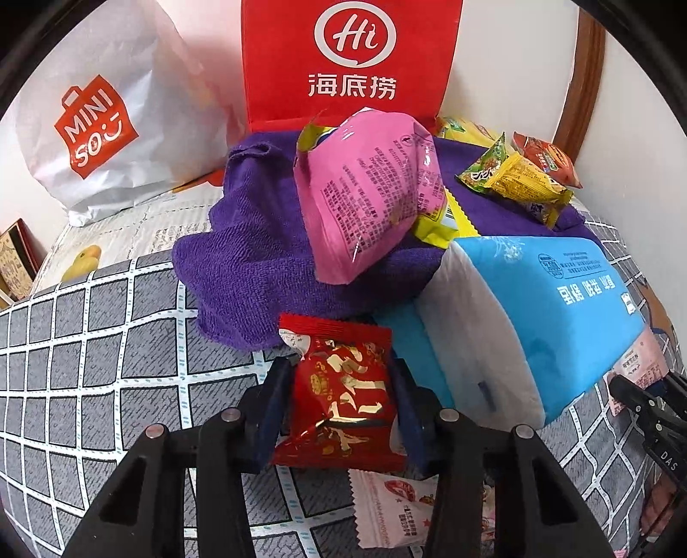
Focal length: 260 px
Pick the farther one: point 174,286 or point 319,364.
point 174,286
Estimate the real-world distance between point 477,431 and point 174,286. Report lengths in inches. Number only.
6.6
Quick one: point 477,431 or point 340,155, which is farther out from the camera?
point 340,155
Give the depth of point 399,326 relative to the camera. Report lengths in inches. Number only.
5.5
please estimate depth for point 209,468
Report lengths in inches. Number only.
2.0
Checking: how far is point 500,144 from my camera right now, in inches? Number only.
8.3
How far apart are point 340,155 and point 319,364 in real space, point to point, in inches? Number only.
3.4
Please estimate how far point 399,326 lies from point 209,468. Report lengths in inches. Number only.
4.5
